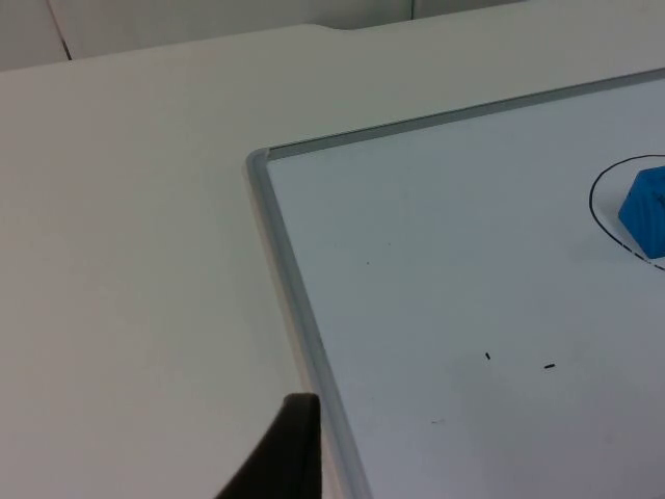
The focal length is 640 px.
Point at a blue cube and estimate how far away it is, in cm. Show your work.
Position in the image: (642, 210)
Edge pixels: (642, 171), (642, 250)
Apparent size = 250 - 171 = 79 px
Actual size ≈ 6.1 cm
Distance = focal length · actual size / apparent size = 640 · 6.1 / 79 = 49.4 cm
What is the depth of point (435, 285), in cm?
47.9
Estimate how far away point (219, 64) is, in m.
0.69
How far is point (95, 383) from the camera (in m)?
0.43
